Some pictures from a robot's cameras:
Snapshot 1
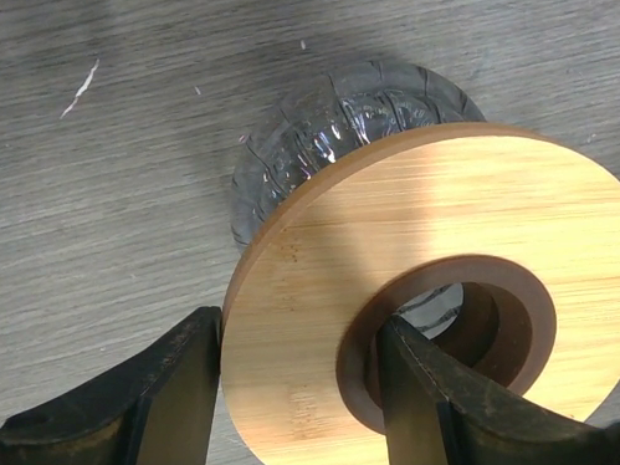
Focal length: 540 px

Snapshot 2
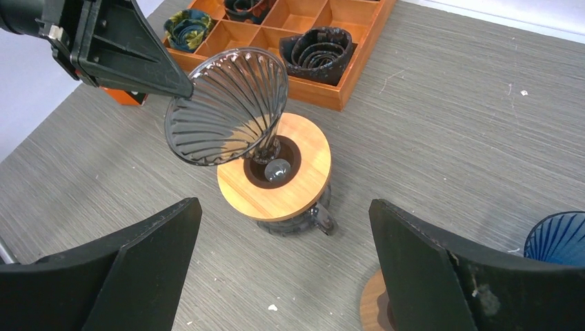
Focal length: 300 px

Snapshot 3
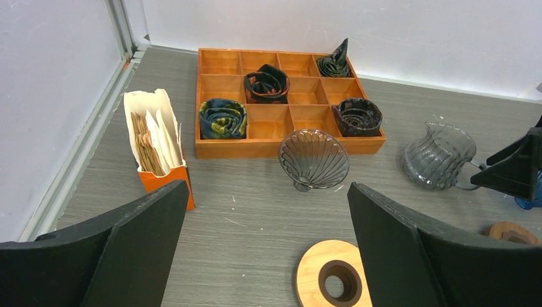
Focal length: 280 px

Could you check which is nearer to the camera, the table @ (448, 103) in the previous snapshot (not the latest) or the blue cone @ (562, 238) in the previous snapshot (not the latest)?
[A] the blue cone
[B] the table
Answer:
A
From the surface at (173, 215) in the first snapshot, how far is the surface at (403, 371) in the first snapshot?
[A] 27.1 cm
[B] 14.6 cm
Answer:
B
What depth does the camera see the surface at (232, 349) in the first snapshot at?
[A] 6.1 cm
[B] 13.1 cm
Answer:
B
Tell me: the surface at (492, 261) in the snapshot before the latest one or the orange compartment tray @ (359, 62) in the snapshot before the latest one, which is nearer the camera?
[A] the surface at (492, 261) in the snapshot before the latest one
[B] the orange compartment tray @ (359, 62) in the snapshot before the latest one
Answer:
A
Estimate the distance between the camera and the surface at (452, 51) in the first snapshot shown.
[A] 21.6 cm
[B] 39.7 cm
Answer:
A
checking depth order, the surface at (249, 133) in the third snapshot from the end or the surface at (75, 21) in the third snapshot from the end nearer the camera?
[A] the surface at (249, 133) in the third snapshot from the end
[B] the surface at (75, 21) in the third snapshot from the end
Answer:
B
